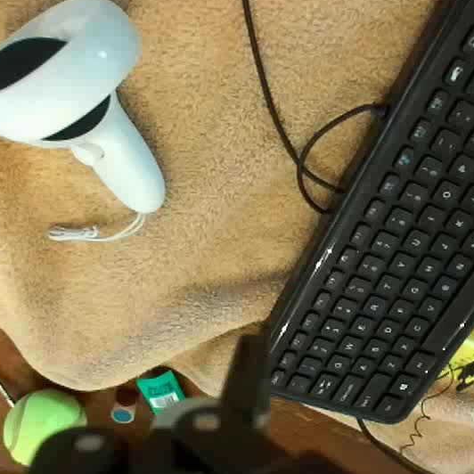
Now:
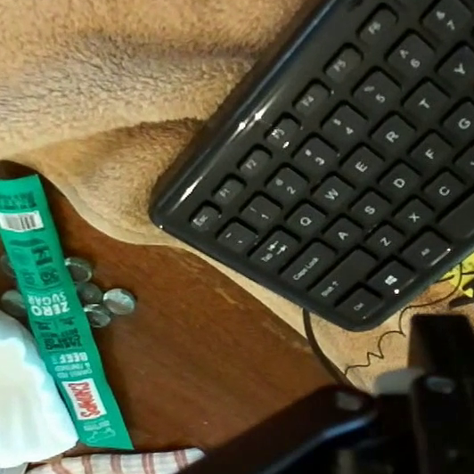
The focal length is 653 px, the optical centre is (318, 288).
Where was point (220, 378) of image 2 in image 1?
out of view
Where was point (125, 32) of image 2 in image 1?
[208, 282]
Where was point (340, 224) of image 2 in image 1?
[360, 361]
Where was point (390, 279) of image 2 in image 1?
[403, 386]
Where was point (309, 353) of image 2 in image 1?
[369, 444]
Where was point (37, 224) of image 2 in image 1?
[175, 400]
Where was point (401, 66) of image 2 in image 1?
[366, 271]
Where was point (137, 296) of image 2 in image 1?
hidden
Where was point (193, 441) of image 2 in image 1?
out of view
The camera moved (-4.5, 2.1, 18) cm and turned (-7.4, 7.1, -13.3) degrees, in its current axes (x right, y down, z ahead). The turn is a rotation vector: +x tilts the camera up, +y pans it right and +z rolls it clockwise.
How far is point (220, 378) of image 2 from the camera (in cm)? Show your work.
Same point in image 1: out of view, so can't triangulate
Depth by eye ≈ 46.0 cm
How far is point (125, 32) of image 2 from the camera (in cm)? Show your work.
Same point in image 1: (208, 282)
Lens distortion: small
With the camera's turn undone = (208, 282) rotated by (7.4, -7.1, 13.3) degrees = (136, 160)
Shift in y = 160 − 32 = 128 px
Pixels from centre = 160 − 288 = -128 px
Depth = (focal length × move down − pixels from centre × move ahead) / shift = (653 × 2.1 − (-128) × 18) / 128 = (1371.3 − (-2304)) / 128 = 3675.3 / 128 = 28.7 cm
